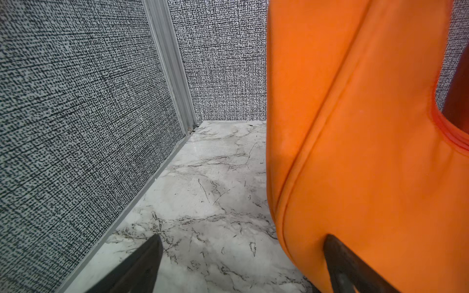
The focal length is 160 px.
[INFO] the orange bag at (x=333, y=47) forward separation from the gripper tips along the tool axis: 2.2 centimeters
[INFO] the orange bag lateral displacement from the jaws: Right 4.1 centimeters
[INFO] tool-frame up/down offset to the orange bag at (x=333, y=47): Up 9.3 centimeters
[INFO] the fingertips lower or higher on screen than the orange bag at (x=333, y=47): Lower
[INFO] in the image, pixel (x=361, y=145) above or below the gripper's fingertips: Above
